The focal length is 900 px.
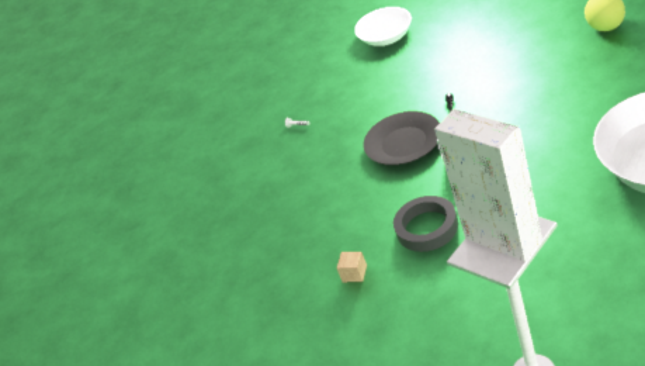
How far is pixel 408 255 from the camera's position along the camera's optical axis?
1.473 meters

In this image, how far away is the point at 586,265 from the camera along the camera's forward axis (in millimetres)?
1346

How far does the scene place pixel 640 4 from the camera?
5.858 ft

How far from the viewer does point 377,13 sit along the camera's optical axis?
1996mm

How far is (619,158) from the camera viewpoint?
4.869 ft

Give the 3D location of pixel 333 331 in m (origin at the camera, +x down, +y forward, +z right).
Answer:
(0.230, 1.403, 0.018)

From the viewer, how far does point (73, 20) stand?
248.6 centimetres

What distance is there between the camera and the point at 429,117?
1.696 m

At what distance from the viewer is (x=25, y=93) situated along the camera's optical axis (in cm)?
225.8

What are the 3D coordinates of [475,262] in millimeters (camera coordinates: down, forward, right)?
(93, 1052, 180)

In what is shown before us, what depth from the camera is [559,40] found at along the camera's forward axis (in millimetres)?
1778
